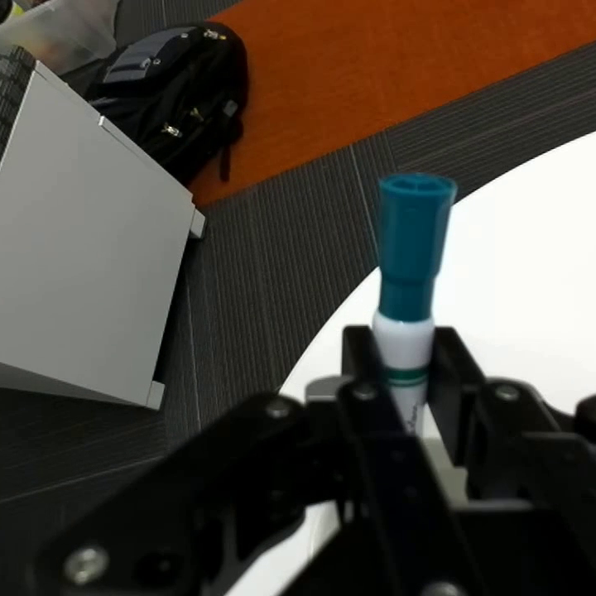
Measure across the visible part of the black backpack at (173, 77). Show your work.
Actual size: about 33.2 cm
Edges: (133, 43), (240, 136)
Apparent size = sqrt((240 - 133)^2 + (136 - 43)^2) = 142 px
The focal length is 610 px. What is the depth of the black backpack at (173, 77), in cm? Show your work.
Depth = focal length * actual size / apparent size = 610 * 33.2 / 142 = 142.6 cm
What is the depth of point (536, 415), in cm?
11.9
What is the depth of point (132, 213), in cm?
113.7
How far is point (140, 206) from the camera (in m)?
1.156
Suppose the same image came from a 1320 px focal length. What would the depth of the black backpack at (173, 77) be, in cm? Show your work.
Depth = focal length * actual size / apparent size = 1320 * 33.2 / 142 = 308.6 cm
